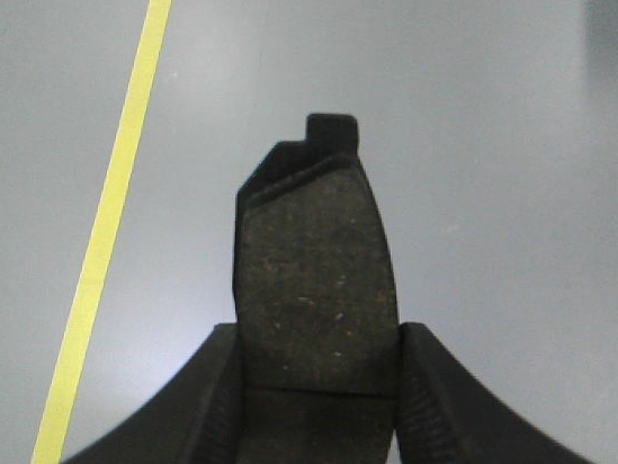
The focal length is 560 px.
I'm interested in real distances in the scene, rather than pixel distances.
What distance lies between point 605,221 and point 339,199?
1155 millimetres

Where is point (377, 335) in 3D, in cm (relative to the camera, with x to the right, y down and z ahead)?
(1.5, 2.2, 11.8)

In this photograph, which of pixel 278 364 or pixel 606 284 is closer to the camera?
pixel 278 364

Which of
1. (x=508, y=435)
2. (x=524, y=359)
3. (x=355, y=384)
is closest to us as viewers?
(x=508, y=435)

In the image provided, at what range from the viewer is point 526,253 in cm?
110.1

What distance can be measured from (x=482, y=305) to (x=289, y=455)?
3.353 feet

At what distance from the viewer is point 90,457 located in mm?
75

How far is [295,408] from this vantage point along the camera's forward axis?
12.0 cm

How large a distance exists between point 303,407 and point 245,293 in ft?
0.09

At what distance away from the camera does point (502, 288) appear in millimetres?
1086

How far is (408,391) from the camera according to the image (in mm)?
108

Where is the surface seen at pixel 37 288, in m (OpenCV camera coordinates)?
(-0.558, 0.117, 1.160)

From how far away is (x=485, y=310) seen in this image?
1.08m

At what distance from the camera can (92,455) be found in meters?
0.07

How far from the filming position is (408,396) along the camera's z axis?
0.11 metres

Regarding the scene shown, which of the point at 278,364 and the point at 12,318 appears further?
the point at 12,318

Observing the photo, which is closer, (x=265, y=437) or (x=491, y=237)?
(x=265, y=437)

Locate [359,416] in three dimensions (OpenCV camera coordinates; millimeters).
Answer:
(11, 40, 120)

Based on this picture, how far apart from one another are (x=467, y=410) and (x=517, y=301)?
1.07 metres

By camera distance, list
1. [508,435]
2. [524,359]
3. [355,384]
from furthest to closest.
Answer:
[524,359]
[355,384]
[508,435]

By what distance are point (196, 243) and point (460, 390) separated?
109.2 centimetres

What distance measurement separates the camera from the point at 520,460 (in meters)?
0.07

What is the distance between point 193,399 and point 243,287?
33 mm
